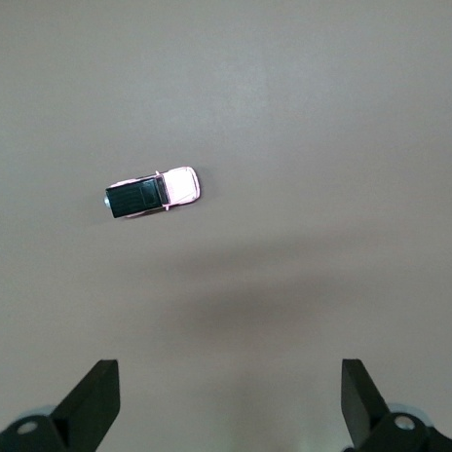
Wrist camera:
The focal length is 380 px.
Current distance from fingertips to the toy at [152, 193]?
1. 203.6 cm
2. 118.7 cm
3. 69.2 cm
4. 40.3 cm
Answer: 4
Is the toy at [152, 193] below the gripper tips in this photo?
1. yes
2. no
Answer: 2
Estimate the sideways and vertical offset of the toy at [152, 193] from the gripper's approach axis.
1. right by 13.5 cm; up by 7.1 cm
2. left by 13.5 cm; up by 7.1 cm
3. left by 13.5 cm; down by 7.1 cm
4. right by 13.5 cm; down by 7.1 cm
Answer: 2
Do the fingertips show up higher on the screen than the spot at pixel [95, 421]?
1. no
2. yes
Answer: 2
